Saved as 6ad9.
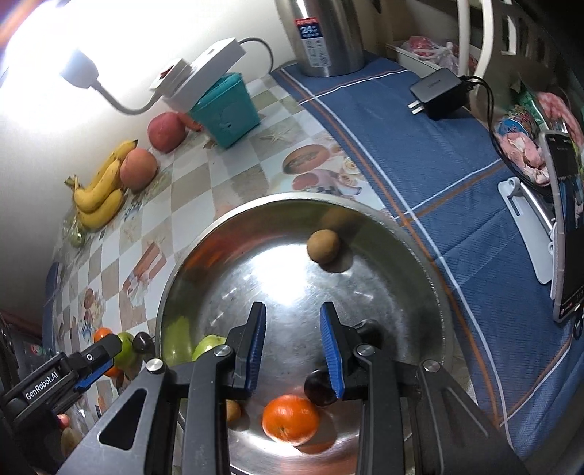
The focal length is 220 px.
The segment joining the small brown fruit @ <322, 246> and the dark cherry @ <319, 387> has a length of 101 millimeters.
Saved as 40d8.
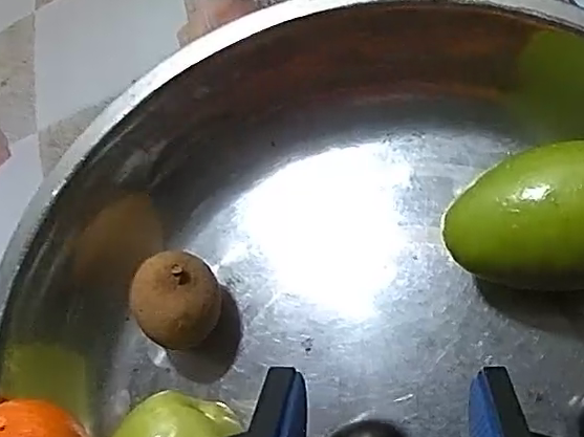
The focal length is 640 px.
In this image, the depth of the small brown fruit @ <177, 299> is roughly 163 millimeters.
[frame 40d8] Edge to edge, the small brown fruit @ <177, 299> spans 27 millimeters.
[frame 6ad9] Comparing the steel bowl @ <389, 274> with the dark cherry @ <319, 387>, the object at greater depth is the steel bowl.
